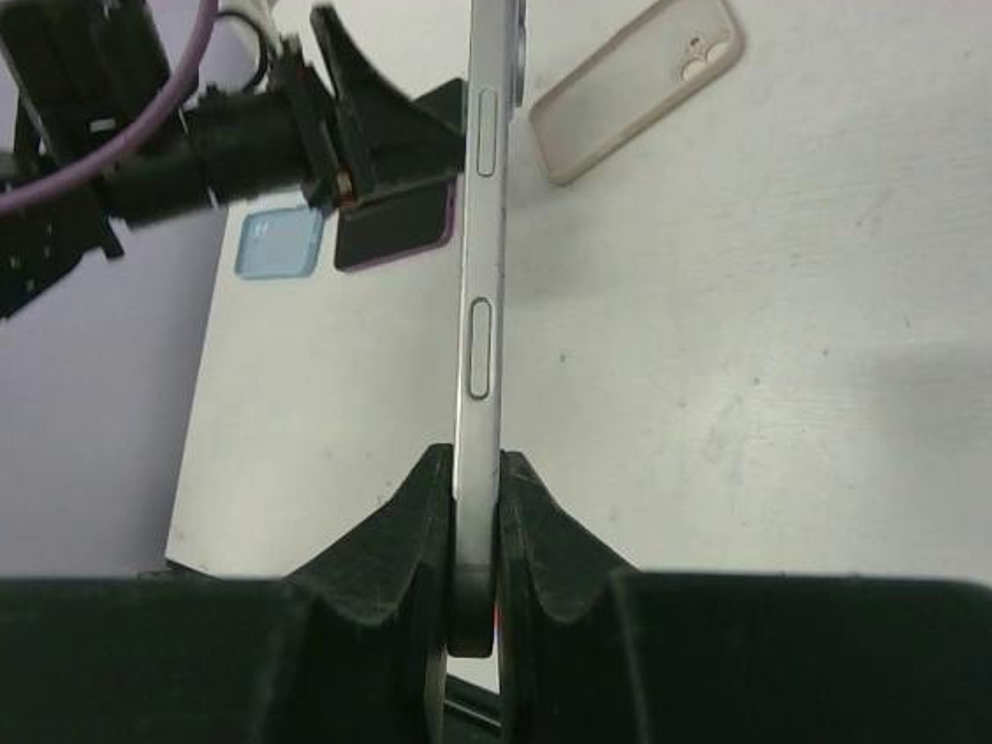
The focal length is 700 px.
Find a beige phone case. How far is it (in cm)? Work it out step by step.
Location: (681, 43)
Opposite edges: (540, 149), (727, 8)
Size in pixels = sqrt((727 - 540)^2 + (149 - 8)^2) = 234 px
Actual size ≈ 14.9 cm
Distance from the camera = focal length * actual size / size in pixels = 700 * 14.9 / 234 = 44.6 cm
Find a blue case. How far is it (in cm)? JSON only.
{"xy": [278, 245], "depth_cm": 73.4}
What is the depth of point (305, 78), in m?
0.36
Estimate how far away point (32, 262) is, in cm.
33.2
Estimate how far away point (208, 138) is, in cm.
35.9
